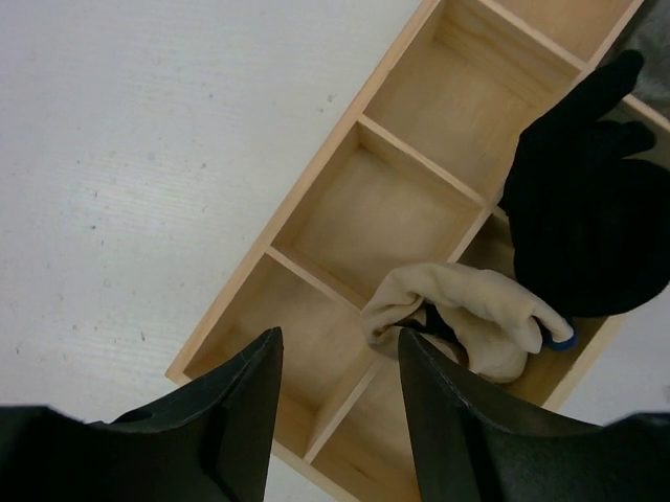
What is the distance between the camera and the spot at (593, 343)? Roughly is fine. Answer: 18 centimetres
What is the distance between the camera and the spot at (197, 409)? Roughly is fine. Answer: 7 centimetres
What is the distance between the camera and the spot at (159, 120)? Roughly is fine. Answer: 24 centimetres
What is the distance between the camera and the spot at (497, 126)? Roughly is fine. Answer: 23 centimetres
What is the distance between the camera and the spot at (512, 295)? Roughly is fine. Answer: 15 centimetres
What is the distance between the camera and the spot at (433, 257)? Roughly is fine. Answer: 23 centimetres
